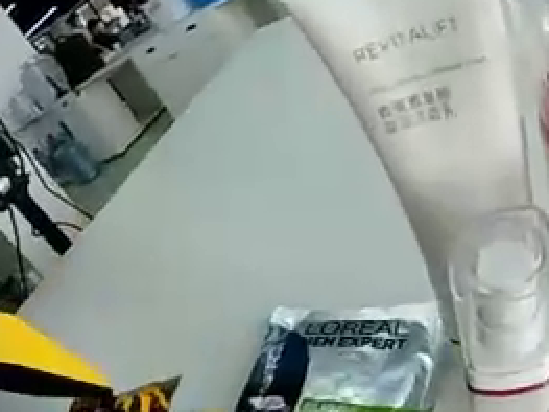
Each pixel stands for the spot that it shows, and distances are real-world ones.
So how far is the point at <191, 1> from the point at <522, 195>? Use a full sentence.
The direct distance between the point at <191, 1> and the point at <522, 195> works out to 115 inches.
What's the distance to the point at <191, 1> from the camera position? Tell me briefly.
The depth of the point at <191, 1> is 104 inches.
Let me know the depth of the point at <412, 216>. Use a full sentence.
Measured from the camera, the point at <412, 216> is 6 inches away.
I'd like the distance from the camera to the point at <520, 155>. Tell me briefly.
The point at <520, 155> is at a depth of 5 inches.
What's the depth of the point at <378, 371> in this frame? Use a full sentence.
In this image, the depth of the point at <378, 371> is roughly 8 inches.
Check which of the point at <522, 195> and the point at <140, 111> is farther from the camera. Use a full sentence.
Between the point at <140, 111> and the point at <522, 195>, the one that lies farther from the camera is the point at <140, 111>.
